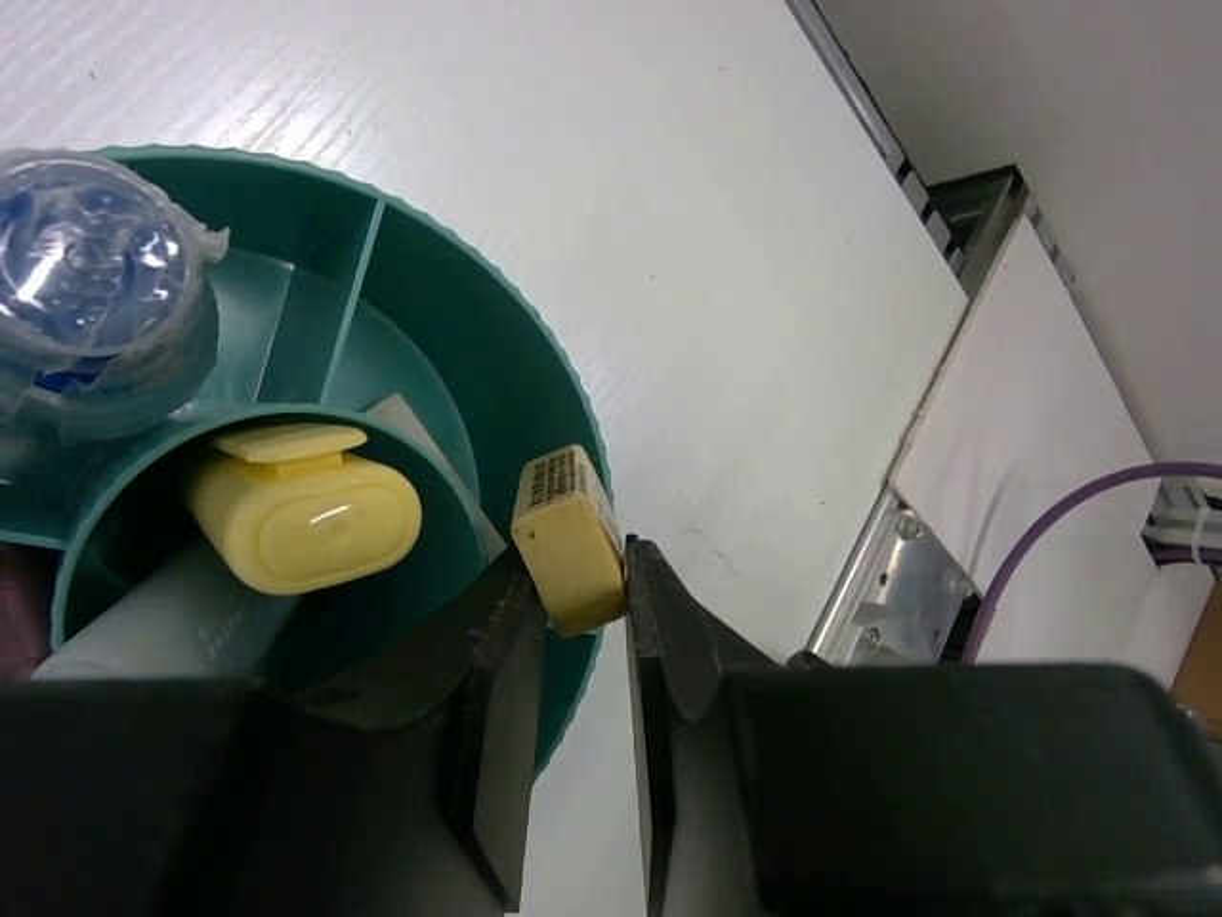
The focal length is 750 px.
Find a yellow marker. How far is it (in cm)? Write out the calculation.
Location: (298, 514)
Edges: (201, 524), (411, 486)
Apparent size = sqrt((411 - 201)**2 + (524 - 486)**2) = 213 px
Real size ~ 2.6 cm
Depth = focal length * real size / apparent size = 750 * 2.6 / 213 = 9.2 cm
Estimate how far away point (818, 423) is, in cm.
35.2
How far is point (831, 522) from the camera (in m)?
0.360
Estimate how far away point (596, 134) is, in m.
0.276
